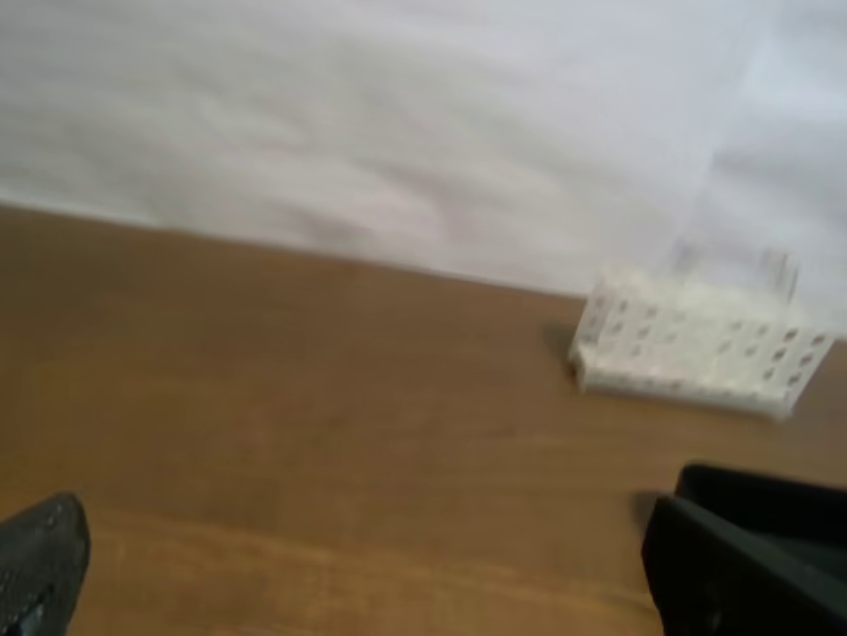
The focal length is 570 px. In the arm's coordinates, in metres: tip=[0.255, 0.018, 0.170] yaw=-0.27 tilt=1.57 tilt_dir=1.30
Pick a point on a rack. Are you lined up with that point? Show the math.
Rack: pixel (701, 340)
Going straight down, the gripper lands: below the image
Gap right in the image ≈ 0.265 m
Gap up in the image ≈ 0.338 m
Image right, in the arm's axes = (cos(yaw), sin(yaw)) = (cos(-0.27), sin(-0.27)) = (0.964, -0.267)
Image up, in the arm's axes = (-sin(yaw), cos(yaw)) = (0.267, 0.964)
Move = gap right × image right + gap up × image up = 0.265 × (0.964, -0.267) + 0.338 × (0.267, 0.964) = (0.346, 0.255) m
New position = tip + move = (0.255, 0.018) + (0.346, 0.255) = (0.601, 0.273) m
Length of the move = √(0.346² + 0.255²) = 0.430 m
Lined up (within 0.02 m)? 0.430 ≥ 0.02, so no
